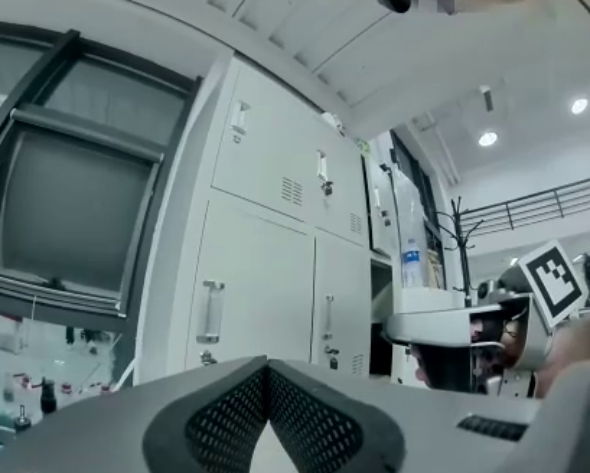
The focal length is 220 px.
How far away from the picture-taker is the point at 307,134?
0.647 meters

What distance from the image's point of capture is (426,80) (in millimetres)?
1300

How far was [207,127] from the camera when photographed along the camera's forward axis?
1.468 ft

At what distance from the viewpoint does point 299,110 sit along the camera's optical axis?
65.3 centimetres

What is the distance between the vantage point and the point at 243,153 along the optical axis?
1.512ft

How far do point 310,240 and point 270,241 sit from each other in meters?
0.127

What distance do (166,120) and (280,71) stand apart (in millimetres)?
838

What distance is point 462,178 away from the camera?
217.13 inches

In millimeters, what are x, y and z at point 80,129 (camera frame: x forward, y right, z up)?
(678, -982, 526)

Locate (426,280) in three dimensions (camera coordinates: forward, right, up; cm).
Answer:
(89.5, 58.5, -18.9)

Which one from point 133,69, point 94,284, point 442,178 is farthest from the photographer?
point 442,178

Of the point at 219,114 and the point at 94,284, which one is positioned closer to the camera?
the point at 219,114

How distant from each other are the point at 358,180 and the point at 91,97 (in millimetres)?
1546

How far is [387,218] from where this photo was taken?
77.8 cm

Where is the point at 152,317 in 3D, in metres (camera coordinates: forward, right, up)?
(0.435, -0.340, -0.196)

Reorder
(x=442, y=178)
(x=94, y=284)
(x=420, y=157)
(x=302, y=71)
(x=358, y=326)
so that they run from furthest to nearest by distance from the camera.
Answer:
(x=442, y=178)
(x=420, y=157)
(x=302, y=71)
(x=94, y=284)
(x=358, y=326)

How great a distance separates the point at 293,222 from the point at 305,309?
204 millimetres

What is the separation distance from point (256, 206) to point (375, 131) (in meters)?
1.717

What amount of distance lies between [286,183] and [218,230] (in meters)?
0.225

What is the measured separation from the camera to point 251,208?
1.458 feet

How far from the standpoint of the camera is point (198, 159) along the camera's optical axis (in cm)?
40.9

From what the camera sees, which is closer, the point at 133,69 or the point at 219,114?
the point at 219,114

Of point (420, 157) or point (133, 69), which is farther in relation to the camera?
point (420, 157)
